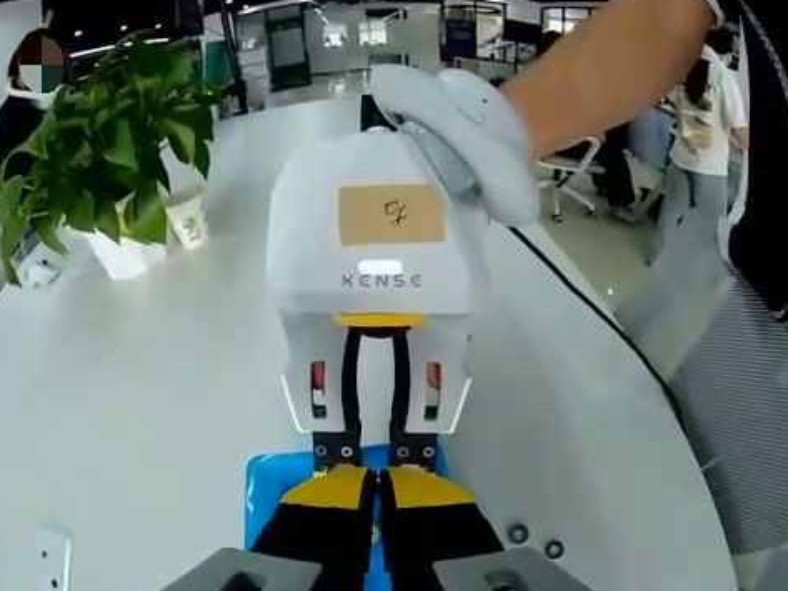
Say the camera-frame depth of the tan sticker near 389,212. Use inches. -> Its depth is about 3.4 inches.
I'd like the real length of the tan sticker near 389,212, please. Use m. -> 0.026 meters.
